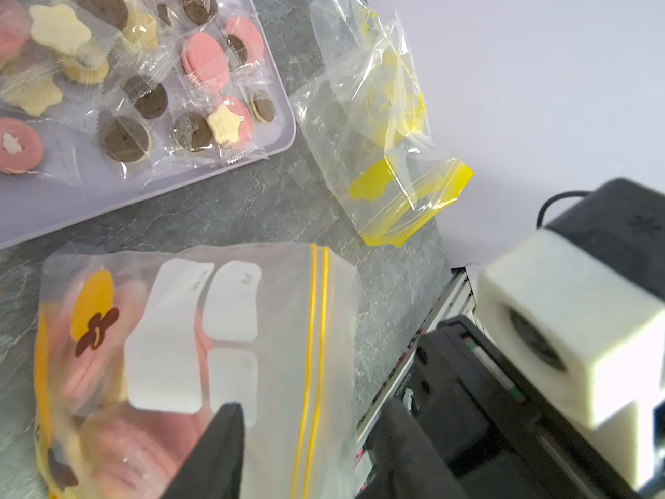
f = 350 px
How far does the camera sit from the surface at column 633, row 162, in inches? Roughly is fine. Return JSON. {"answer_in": 21}
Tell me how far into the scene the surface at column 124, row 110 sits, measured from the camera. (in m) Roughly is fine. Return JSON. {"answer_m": 0.23}
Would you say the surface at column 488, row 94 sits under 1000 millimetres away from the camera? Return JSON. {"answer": true}
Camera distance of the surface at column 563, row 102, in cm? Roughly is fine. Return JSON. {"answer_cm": 54}
